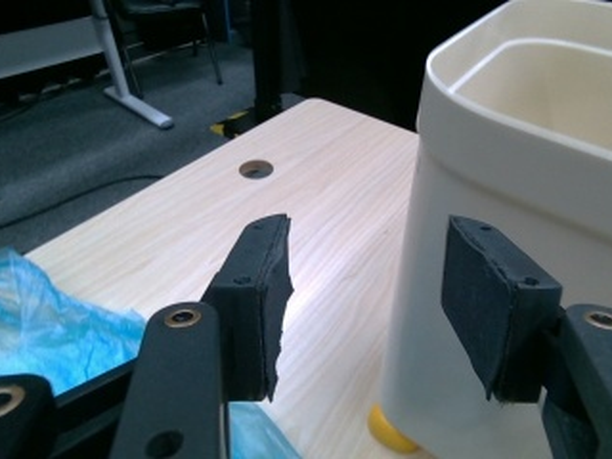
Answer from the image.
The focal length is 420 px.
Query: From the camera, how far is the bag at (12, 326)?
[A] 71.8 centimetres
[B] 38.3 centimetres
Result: B
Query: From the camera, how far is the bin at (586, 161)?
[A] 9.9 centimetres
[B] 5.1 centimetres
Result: A
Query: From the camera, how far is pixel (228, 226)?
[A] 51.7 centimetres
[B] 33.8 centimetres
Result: A
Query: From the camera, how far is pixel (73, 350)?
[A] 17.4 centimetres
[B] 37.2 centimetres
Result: B
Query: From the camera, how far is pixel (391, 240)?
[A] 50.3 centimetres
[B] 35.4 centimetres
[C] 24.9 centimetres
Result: A
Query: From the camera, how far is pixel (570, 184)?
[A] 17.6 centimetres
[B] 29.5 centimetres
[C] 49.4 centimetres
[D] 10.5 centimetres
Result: D
